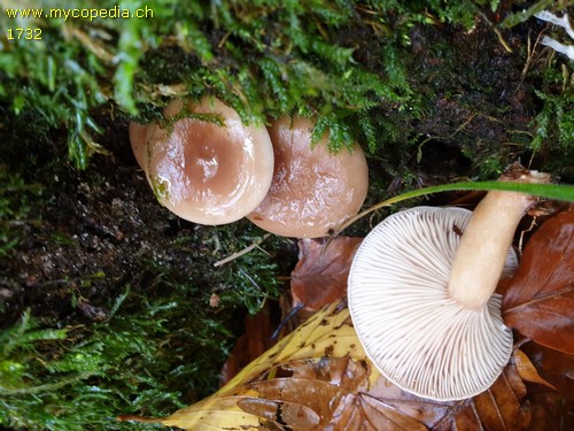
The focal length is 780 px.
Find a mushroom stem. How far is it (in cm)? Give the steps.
Pixel: (489, 240)
Edge pixels: (460, 302), (524, 168)
Span in the image = √((524 - 460)² + (302 - 168)²) = 148 px
Actual span ≈ 3.9 cm
Distance from the camera = focal length × actual span / span in the image = 780 × 3.9 / 148 = 20.6 cm
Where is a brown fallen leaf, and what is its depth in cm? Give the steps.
Pixel: (250, 343)
Edge pixels: (220, 385), (271, 310)
Span in the image = √((271 - 220)² + (385 - 310)²) = 91 px
Actual span ≈ 3.0 cm
Distance from the camera = focal length × actual span / span in the image = 780 × 3.0 / 91 = 25.7 cm
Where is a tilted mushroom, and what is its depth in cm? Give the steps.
Pixel: (437, 294)
Edge pixels: (403, 389), (513, 166)
Span in the image = √((513 - 403)² + (389 - 166)²) = 249 px
Actual span ≈ 6.9 cm
Distance from the camera = focal length × actual span / span in the image = 780 × 6.9 / 249 = 21.6 cm
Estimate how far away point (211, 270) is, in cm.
24.5
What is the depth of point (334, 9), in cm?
18.1
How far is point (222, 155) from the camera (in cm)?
20.4
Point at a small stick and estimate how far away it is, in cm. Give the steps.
Pixel: (242, 251)
Edge pixels: (214, 266), (270, 235)
Span in the image = √((270 - 214)² + (266 - 235)²) = 64 px
Actual span ≈ 2.0 cm
Distance from the camera = focal length × actual span / span in the image = 780 × 2.0 / 64 = 24.4 cm
